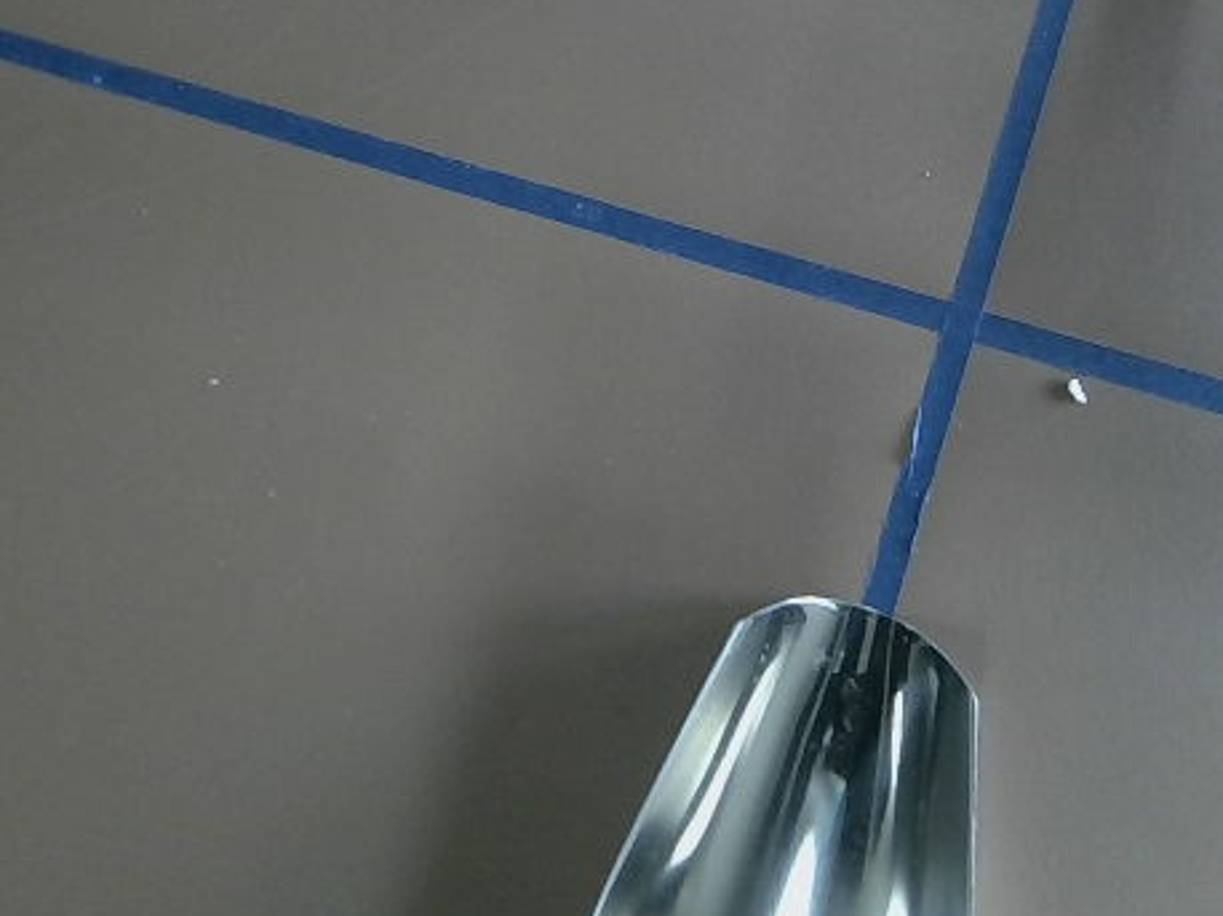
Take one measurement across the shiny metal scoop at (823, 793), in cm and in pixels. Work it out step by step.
Real size: about 8.9 cm
Edge pixels: (650, 793), (973, 793)
Size in the image = 973 - 650 = 323 px
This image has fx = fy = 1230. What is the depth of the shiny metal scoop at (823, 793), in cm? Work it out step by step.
Distance from the camera = focal length * real size / size in the image = 1230 * 8.9 / 323 = 33.9 cm
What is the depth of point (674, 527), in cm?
36.8
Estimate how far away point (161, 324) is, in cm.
38.5
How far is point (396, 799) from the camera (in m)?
0.360
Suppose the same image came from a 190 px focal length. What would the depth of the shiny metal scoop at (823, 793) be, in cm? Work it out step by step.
Distance from the camera = focal length * real size / size in the image = 190 * 8.9 / 323 = 5.2 cm
